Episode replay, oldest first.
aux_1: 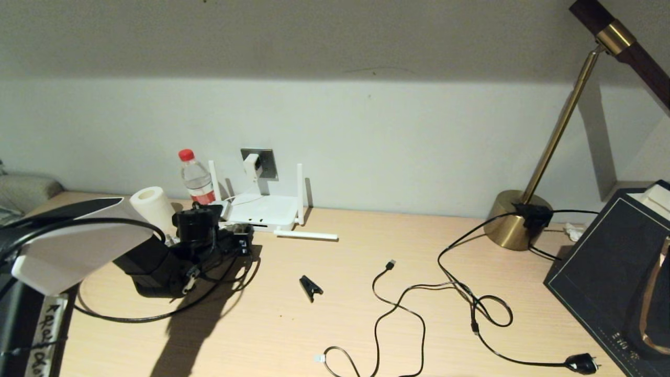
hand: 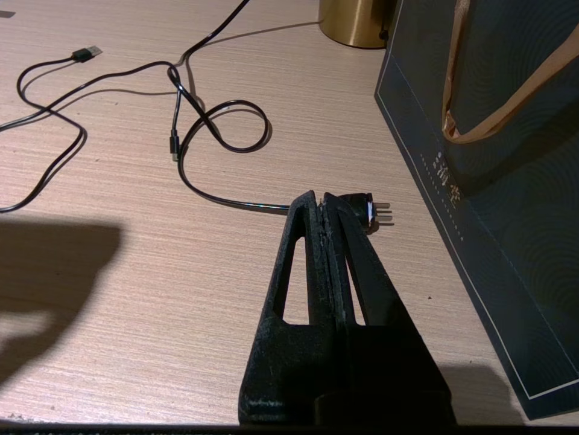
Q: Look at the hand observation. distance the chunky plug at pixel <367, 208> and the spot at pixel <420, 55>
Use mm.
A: 134 millimetres
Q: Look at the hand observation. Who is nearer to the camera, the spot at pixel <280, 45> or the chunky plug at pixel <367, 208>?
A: the chunky plug at pixel <367, 208>
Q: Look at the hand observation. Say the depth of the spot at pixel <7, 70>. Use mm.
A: 430 millimetres
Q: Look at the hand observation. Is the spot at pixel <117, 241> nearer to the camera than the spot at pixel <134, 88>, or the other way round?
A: the spot at pixel <117, 241>
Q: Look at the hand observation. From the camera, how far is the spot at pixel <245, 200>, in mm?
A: 341 millimetres
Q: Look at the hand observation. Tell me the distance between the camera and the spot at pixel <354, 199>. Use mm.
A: 325 millimetres
